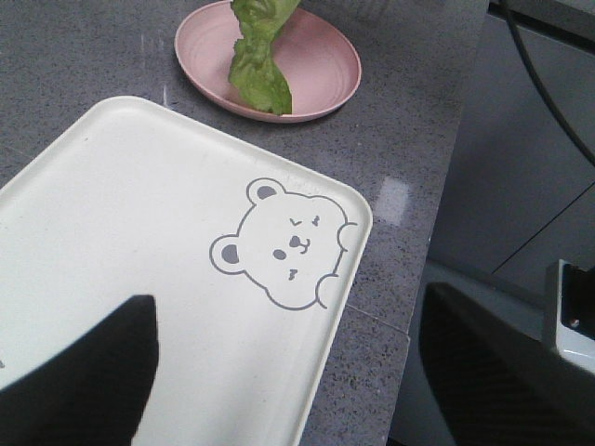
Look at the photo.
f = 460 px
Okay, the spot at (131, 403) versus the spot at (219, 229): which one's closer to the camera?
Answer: The spot at (131, 403)
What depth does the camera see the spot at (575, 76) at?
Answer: 83.7 cm
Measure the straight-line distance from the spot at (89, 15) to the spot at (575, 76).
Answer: 80.7 cm
